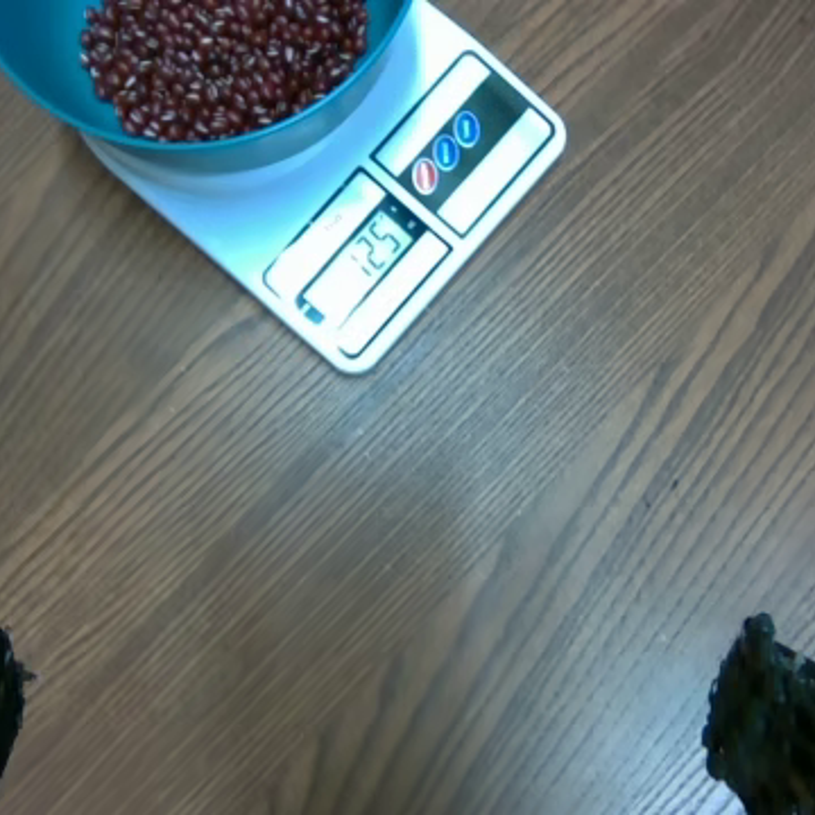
Please report the distance between the fingertips and the blue bowl at 21,48. I need it in inches.
10.7 in

Is the separation between the white scale at 342,229 and the tool tip below 6 in? Write 1 for yes and 0 for no.
0

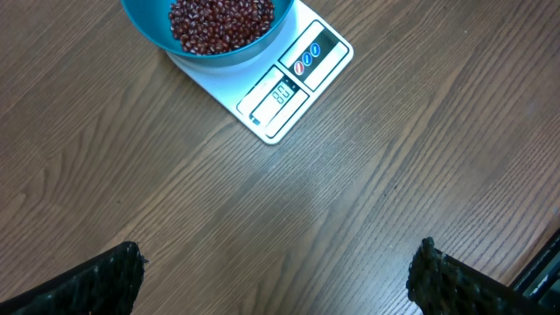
Please report the distance between the fingertips and the blue bowl at 154,24. I need it in inches.
11.1 in

Is the separation between the white scale at 267,88 and the tool tip below 24 in? Write 1 for yes and 0 for no.
1

